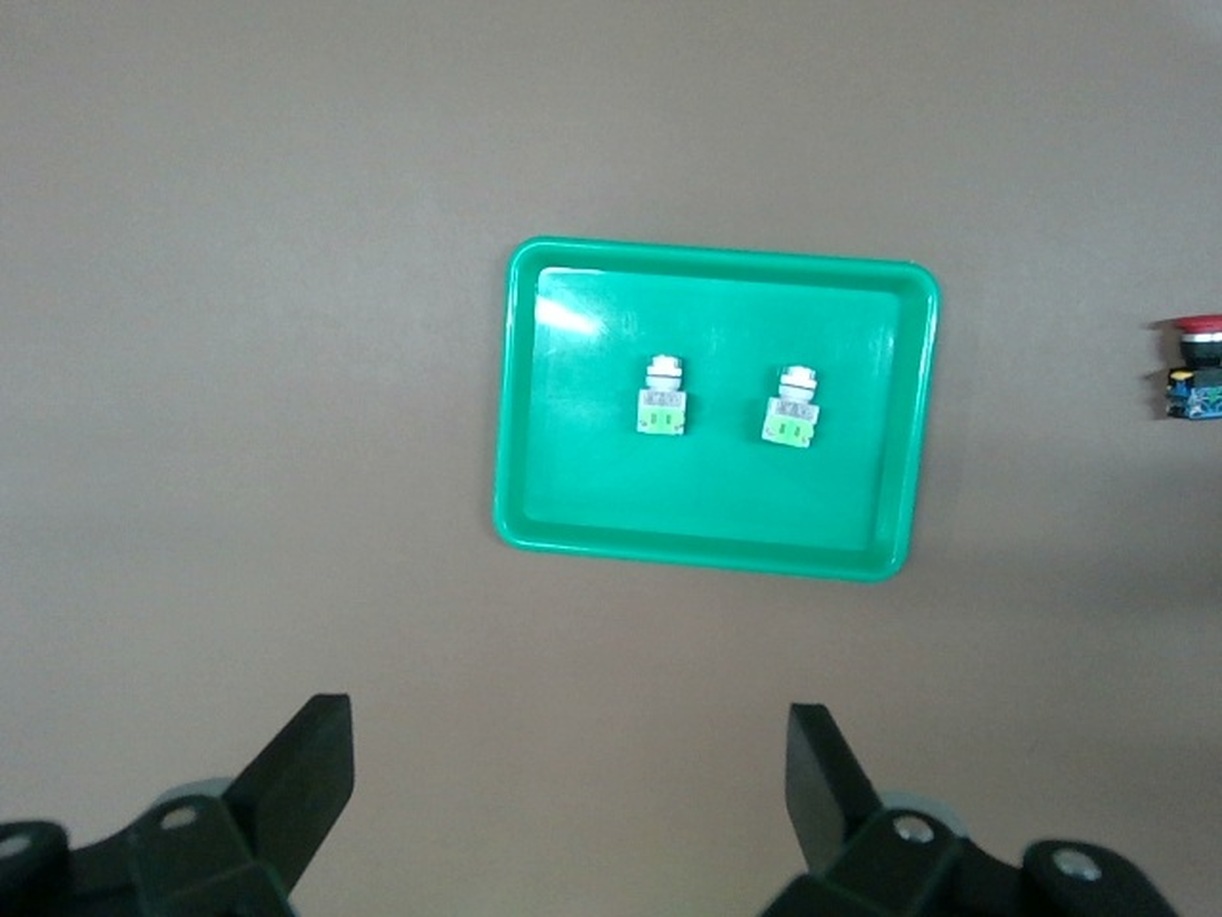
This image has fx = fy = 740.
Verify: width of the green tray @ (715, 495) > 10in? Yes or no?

yes

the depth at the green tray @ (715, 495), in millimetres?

roughly 622mm

